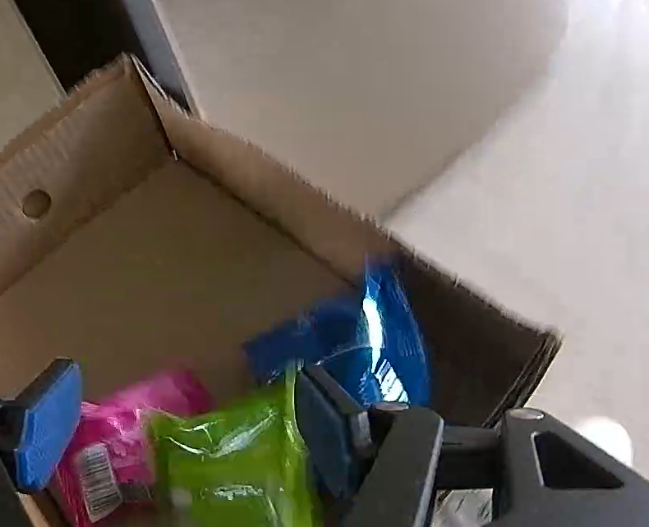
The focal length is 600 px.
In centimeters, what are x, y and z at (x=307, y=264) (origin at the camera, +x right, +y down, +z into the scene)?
(-0.9, 0.1, 32.6)

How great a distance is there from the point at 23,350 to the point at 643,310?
616 mm

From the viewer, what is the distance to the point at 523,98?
32.09 inches

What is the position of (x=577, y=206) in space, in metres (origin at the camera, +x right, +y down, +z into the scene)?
(0.319, -0.066, 0.713)

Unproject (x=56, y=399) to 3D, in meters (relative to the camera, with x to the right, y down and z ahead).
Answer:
(-0.050, 0.027, 0.106)

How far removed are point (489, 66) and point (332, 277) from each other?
49.1 centimetres

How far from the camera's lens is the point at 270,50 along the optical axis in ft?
1.475

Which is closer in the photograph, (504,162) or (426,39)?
(426,39)

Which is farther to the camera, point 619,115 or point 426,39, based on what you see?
point 619,115

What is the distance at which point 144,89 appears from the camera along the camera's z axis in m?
0.356

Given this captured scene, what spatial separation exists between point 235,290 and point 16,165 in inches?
5.78

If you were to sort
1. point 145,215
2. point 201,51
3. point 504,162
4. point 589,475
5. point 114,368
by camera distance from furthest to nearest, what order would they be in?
point 504,162 > point 201,51 > point 145,215 > point 114,368 > point 589,475

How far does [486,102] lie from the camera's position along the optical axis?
737 mm

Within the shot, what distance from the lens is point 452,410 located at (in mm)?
261

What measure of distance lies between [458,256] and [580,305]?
0.154 m

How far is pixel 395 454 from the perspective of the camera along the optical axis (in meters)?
0.083

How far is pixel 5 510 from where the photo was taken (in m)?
0.059

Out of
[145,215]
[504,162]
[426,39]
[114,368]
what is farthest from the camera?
[504,162]

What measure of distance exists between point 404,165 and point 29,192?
0.441 m

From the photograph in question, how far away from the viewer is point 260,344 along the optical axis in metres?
0.266

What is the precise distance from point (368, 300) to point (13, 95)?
13.76 inches

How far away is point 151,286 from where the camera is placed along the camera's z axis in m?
0.336

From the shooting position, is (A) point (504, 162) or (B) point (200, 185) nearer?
(B) point (200, 185)
